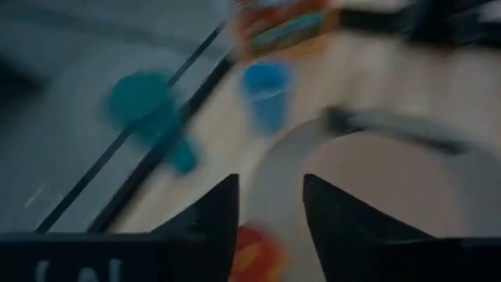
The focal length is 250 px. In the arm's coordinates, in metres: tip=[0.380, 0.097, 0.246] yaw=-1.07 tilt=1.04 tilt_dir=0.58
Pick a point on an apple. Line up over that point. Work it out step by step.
Apple: at (254, 257)
Going straight down, the gripper lands: below the picture
Offset right in the picture ~ -0.032 m
Offset up in the picture ~ 0.018 m
Picture right, in the arm's axes = (cos(yaw), sin(yaw)) = (cos(-1.07), sin(-1.07)) = (0.480, -0.877)
Picture up, in the arm's axes = (-sin(yaw), cos(yaw)) = (0.877, 0.480)
Move = offset right * picture right + offset up * picture up = -0.032 * (0.480, -0.877) + 0.018 * (0.877, 0.480) = (0.000, 0.037) m
New position = tip + move = (0.380, 0.097) + (0.000, 0.037) = (0.380, 0.134) m
Distance to move = sqrt(0.000**2 + 0.037**2) = 0.037 m
Lined up before the move (within 0.02 m)? 0.037 >= 0.02, so no
